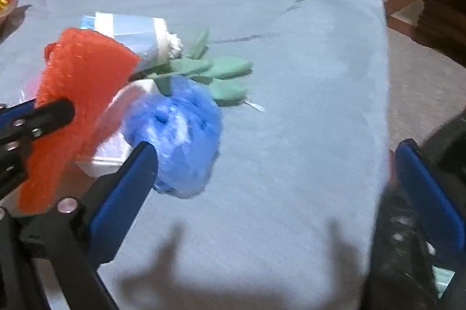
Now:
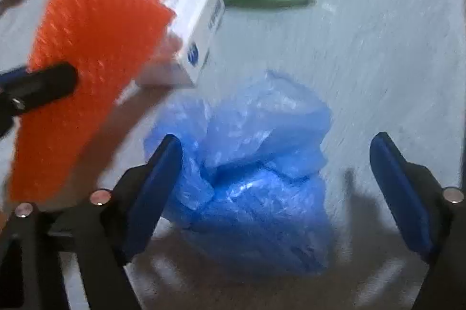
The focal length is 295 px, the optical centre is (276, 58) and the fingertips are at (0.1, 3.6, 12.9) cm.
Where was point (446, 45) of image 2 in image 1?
[362, 146]
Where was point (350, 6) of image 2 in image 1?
[278, 103]
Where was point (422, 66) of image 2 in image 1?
[337, 168]
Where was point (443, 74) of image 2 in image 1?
[356, 177]
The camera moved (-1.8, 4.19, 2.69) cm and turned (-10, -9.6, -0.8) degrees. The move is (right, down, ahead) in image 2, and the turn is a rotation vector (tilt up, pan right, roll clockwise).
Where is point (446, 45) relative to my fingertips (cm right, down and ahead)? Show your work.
In image 1: (362, 146)
Lens distortion: too large to triangulate
Estimated depth ≈ 18.7 cm
Right of the camera ≈ 12.2 cm
Down from the camera ≈ -0.9 cm
Offset = (right, down, depth) - fingertips = (12.2, -0.9, 18.7) - (0.1, 3.6, 12.9) = (12.1, -4.5, 5.8) cm
Is that point where the fingertips would close? no
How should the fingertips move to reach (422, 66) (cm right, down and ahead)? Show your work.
In image 1: (337, 168)
Lens distortion: too large to triangulate
Estimated depth ≈ 18.3 cm
Right of the camera ≈ 9.9 cm
Down from the camera ≈ 0.6 cm
Offset = (right, down, depth) - fingertips = (9.9, 0.6, 18.3) - (0.1, 3.6, 12.9) = (9.8, -3.0, 5.4) cm
Is that point where the fingertips would close? no
